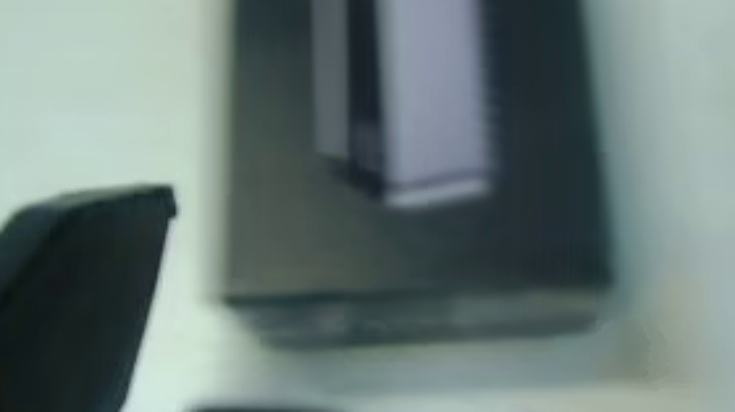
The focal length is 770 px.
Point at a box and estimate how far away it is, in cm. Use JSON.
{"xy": [416, 153], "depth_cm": 12.4}
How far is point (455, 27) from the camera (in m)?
0.130
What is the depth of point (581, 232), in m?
0.119
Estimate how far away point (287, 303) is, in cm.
11.9
